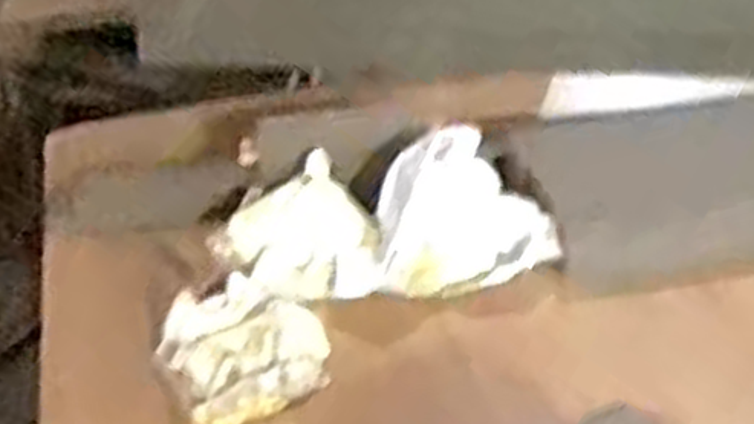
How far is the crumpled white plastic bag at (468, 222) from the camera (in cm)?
98.9
